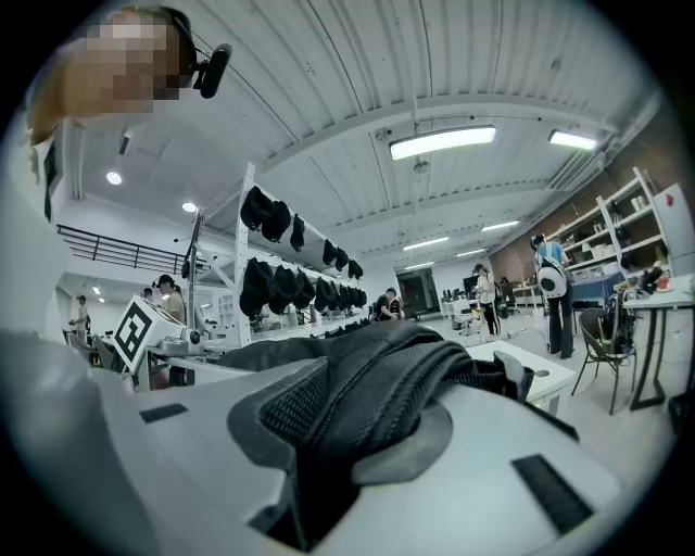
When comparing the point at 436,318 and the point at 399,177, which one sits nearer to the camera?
the point at 399,177

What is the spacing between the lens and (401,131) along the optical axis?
1413 mm

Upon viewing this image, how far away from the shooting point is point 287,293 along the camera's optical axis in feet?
2.601

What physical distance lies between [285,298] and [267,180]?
6.367ft

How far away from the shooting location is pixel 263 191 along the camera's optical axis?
827 mm

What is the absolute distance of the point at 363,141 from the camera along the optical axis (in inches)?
60.79

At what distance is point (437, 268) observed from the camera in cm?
520.5

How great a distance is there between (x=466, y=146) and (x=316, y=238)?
2369mm

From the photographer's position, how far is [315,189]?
2.236 metres

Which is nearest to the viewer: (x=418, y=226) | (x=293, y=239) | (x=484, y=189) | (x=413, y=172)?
(x=293, y=239)

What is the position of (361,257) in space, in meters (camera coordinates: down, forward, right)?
(-0.697, 5.056, 0.488)

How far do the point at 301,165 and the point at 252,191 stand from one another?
1452 millimetres

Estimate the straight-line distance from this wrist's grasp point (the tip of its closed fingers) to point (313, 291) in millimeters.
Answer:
949

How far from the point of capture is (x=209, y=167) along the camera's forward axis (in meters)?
1.366

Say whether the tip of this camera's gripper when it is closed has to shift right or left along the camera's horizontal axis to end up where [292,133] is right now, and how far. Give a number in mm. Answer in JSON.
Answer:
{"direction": "left", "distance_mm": 537}

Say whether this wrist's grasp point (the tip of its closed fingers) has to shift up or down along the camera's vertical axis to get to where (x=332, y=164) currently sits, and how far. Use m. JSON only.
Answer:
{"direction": "up", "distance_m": 1.537}

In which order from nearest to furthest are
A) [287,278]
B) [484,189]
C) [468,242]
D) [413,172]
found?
[287,278]
[413,172]
[484,189]
[468,242]

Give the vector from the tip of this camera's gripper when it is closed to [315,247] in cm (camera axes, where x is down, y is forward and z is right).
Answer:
(-41.8, 165.4, -32.2)

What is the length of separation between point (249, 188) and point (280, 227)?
27.6 cm

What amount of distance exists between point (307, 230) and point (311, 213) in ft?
5.378

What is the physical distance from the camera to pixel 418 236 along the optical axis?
4416 millimetres

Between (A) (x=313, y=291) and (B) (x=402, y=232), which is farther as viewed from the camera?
(B) (x=402, y=232)

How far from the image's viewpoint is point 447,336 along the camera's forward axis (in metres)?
3.695

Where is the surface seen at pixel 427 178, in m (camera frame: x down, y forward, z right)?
(-1.626, 2.212, 1.309)

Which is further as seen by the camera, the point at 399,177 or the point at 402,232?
the point at 402,232

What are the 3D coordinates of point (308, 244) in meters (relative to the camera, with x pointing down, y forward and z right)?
(-0.371, 1.672, -0.383)

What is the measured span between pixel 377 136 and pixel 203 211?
1869mm
